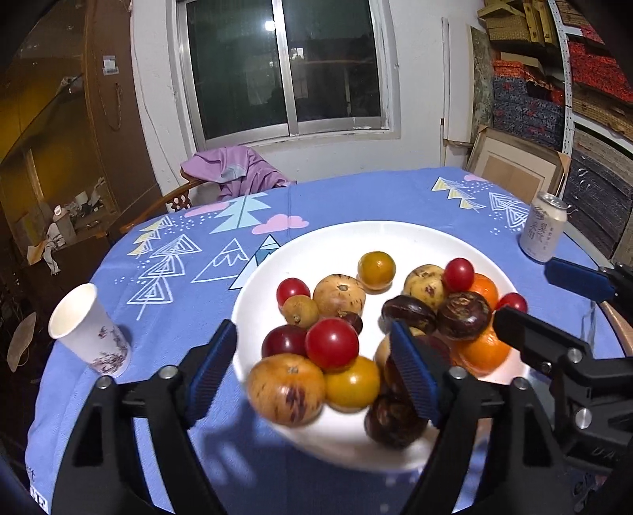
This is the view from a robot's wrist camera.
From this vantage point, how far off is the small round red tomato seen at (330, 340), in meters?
It's roughly 0.124 meters from the lens.
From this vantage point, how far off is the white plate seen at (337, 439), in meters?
It's roughly 0.119 meters from the lens.
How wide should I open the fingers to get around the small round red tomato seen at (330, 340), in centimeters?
About 3.0 centimeters, judging by the image.
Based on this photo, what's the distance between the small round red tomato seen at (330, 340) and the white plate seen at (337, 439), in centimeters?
Best guess: 6.6 centimeters.
